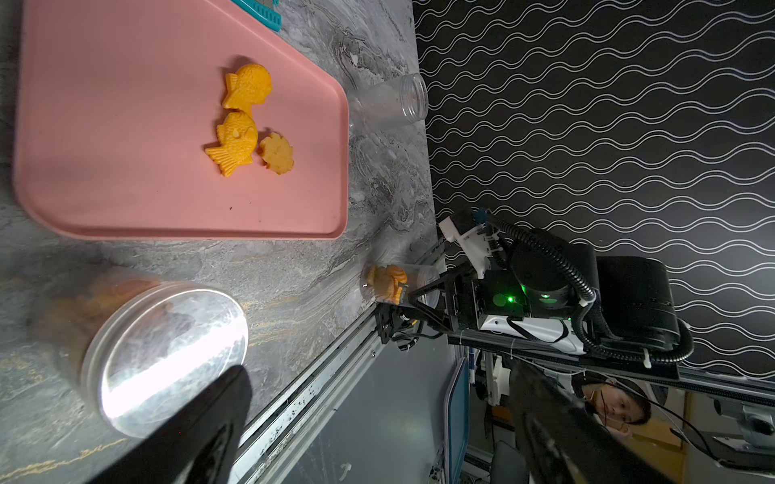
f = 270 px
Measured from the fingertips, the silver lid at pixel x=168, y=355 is 4.1 in away.
